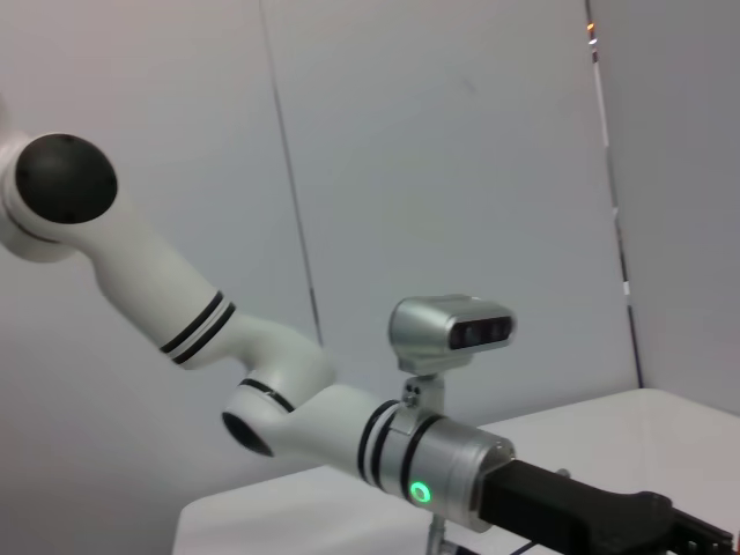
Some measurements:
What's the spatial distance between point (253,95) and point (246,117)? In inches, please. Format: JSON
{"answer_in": 1.1}
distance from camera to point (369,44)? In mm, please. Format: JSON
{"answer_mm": 865}
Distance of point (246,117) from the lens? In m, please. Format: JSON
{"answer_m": 0.835}
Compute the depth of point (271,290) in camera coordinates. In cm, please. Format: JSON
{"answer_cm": 85.9}
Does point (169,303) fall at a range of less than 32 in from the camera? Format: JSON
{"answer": true}
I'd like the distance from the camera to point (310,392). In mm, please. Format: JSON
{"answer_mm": 536}
